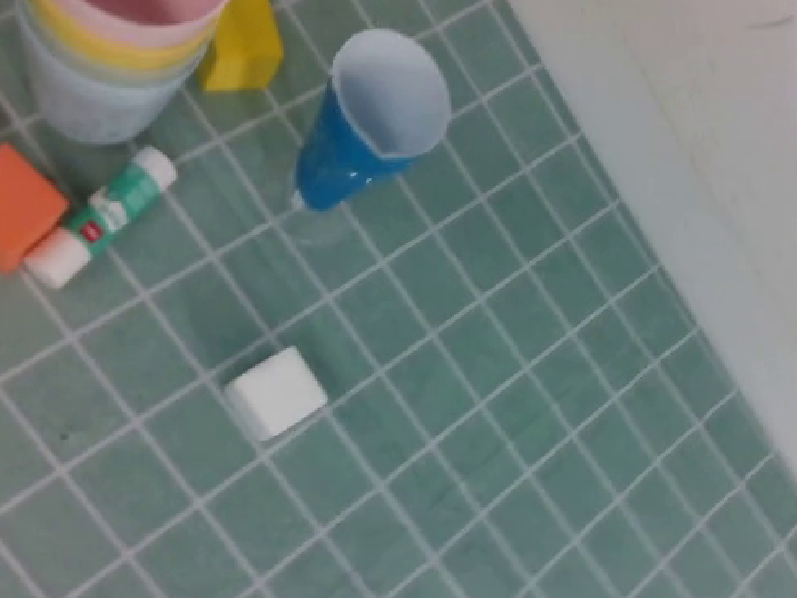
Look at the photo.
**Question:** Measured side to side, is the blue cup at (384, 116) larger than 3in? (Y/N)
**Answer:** N.

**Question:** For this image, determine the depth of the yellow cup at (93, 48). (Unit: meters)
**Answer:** 0.375m.

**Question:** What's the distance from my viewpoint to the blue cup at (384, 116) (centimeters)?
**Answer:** 47.0cm.

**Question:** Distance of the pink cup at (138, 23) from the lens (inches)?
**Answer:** 14.0in.

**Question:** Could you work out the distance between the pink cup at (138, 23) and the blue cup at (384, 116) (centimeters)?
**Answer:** 13.9cm.

